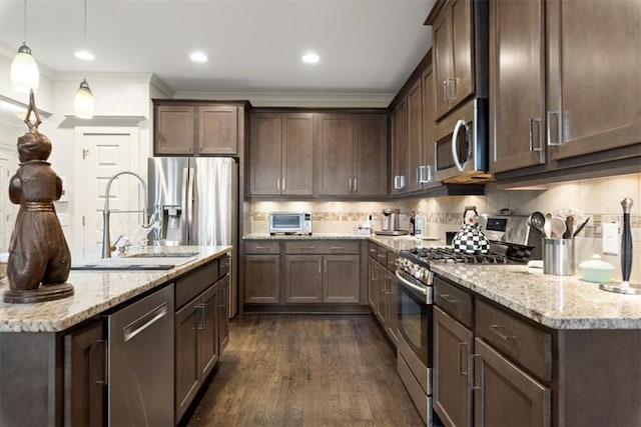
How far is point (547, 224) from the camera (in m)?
1.711
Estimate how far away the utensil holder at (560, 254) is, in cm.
162.4
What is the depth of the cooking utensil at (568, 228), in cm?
164.1
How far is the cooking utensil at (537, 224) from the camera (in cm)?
184.0
